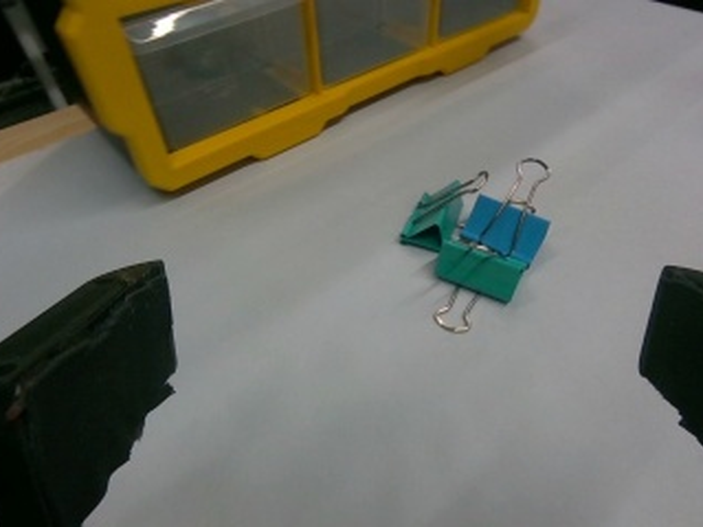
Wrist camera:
From the viewpoint of this photo, the surface at x=97, y=49 is 9.3 in away.
Looking at the surface at x=47, y=341 and the surface at x=480, y=64, what sits nearer the lens is the surface at x=47, y=341.
The distance from the camera to the surface at x=462, y=258 is 9.5 in.
Measured from the camera, the surface at x=649, y=369 is 3.4 in away.
Weighing the surface at x=266, y=326 against the surface at x=646, y=503 for camera distance, the nearer is the surface at x=646, y=503.
